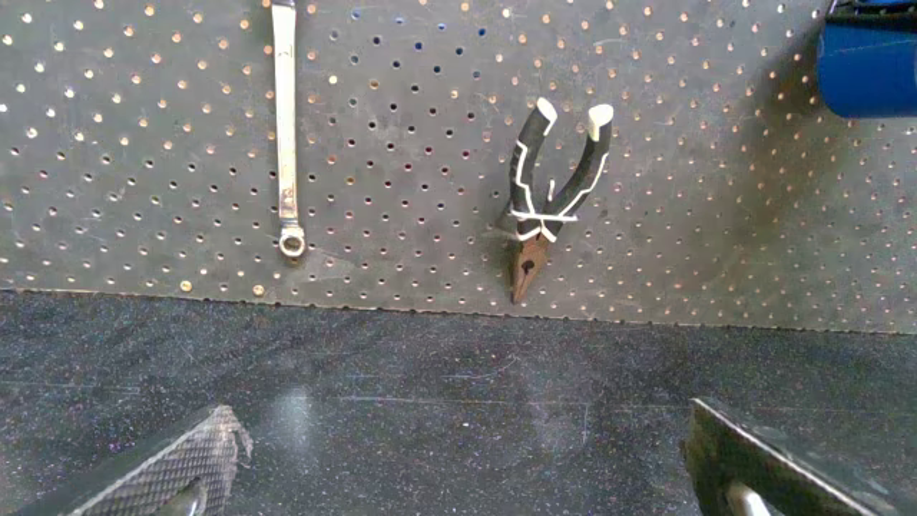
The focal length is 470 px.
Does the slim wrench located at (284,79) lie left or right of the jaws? Left.
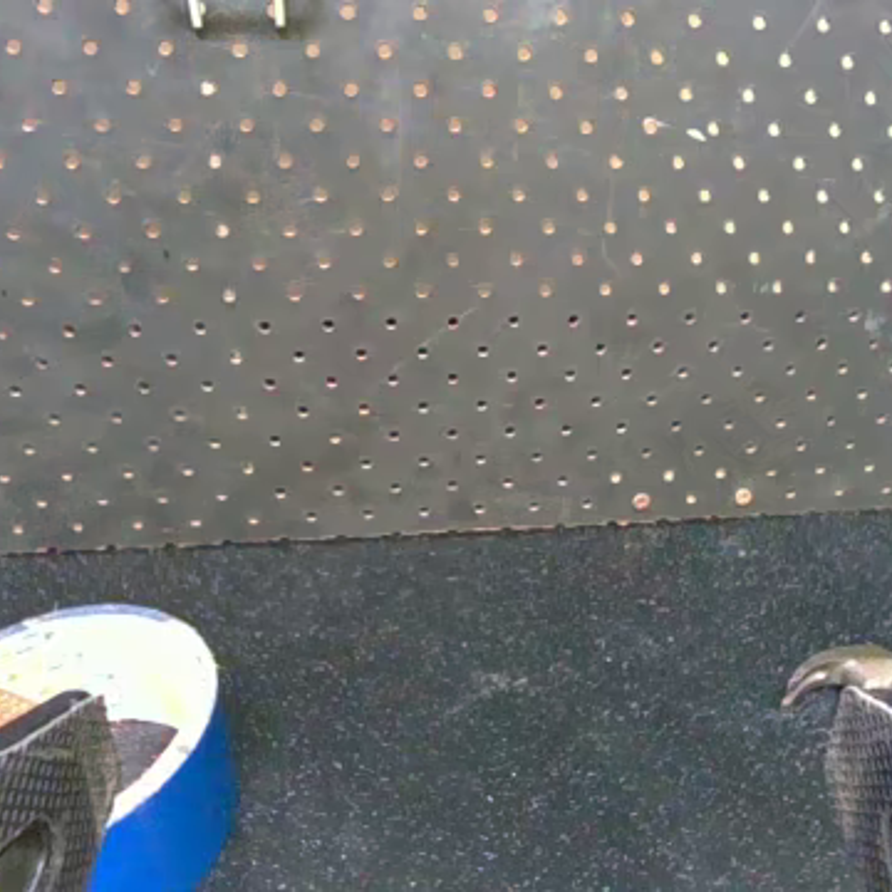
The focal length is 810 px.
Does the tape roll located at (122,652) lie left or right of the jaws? Left.
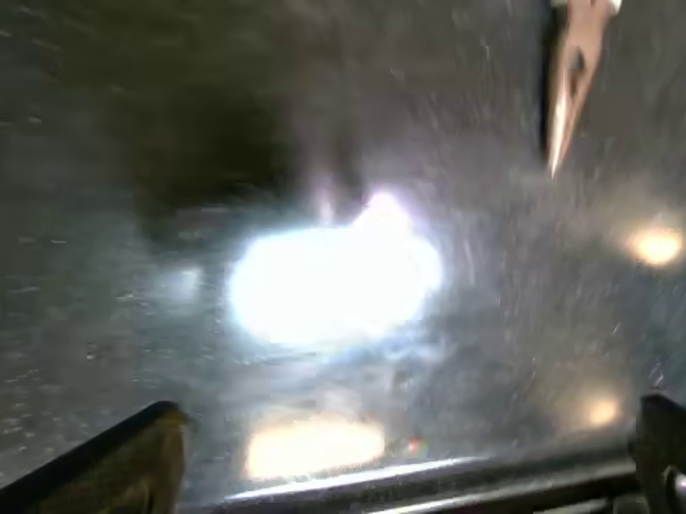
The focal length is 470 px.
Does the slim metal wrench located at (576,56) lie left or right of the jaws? Right.
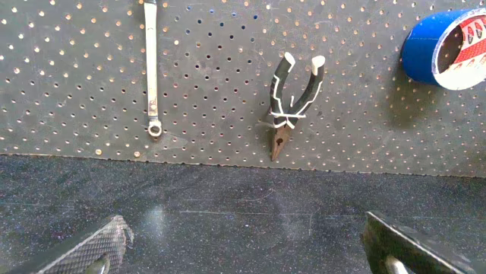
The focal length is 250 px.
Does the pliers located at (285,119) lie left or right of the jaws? Right.
